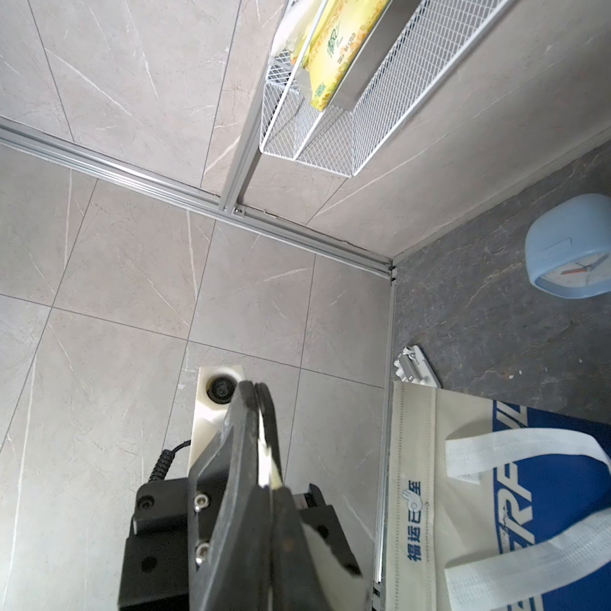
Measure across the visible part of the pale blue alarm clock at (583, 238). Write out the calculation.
Real size ≈ 10.5 cm
Edges: (571, 199), (601, 293)
Size in the image = √((601 − 571)² + (293 − 199)²) = 99 px
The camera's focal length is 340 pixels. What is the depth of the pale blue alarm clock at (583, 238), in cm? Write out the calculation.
Depth = focal length × real size / size in the image = 340 × 10.5 / 99 = 36.1 cm
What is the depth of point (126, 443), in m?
0.617
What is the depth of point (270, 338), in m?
0.752
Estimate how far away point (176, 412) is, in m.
0.655
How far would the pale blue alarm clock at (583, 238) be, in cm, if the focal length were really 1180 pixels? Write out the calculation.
Depth = focal length × real size / size in the image = 1180 × 10.5 / 99 = 125.2 cm
